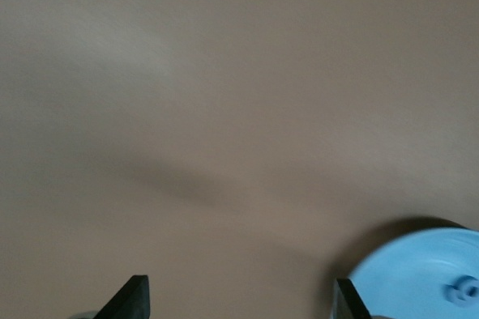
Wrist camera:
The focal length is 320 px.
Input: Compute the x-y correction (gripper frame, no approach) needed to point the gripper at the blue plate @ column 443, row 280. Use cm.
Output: It's 18.3cm right and 5.1cm down in the gripper's frame.
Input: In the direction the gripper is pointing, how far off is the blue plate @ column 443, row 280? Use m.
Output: Something like 0.129m.
